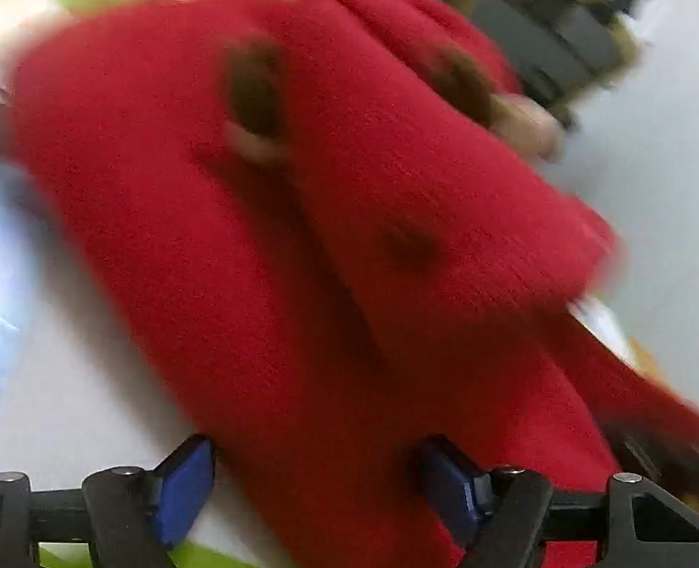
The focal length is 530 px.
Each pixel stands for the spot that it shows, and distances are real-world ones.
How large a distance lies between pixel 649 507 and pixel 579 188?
4.892 ft

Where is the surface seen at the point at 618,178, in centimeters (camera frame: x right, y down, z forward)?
(71.6, -28.6, 127.1)

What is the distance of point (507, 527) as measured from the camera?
3.08 inches

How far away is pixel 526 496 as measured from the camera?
0.088m

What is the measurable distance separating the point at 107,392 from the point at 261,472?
0.205 feet

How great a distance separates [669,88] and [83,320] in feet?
4.981

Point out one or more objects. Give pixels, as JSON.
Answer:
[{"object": "red fleece garment", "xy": [286, 244]}]

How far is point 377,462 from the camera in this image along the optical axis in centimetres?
13.6

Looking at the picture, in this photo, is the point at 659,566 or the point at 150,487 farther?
the point at 150,487

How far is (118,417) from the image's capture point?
6.15 inches

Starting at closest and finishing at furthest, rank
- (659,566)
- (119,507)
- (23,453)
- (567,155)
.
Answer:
(659,566) < (119,507) < (23,453) < (567,155)

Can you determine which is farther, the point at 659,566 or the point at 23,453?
the point at 23,453

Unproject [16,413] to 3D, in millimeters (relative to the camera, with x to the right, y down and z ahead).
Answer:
(-99, 38, 133)

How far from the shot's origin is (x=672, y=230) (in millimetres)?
1038

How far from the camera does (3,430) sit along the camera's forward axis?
126mm

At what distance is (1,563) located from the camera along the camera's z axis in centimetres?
5.5

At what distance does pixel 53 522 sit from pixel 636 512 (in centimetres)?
10.6

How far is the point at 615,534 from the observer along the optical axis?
69mm
